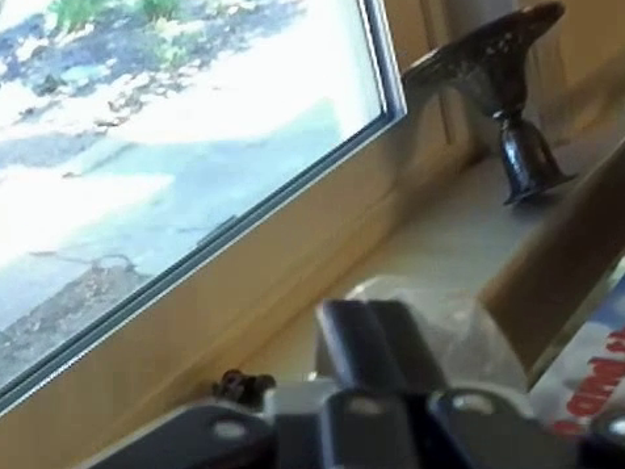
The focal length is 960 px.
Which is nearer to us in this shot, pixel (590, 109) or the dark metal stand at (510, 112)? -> The dark metal stand at (510, 112), by the look of it.
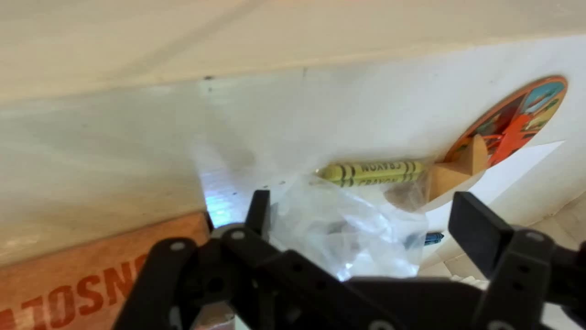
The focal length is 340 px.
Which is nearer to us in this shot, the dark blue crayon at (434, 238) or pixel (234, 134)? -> Pixel (234, 134), by the look of it.
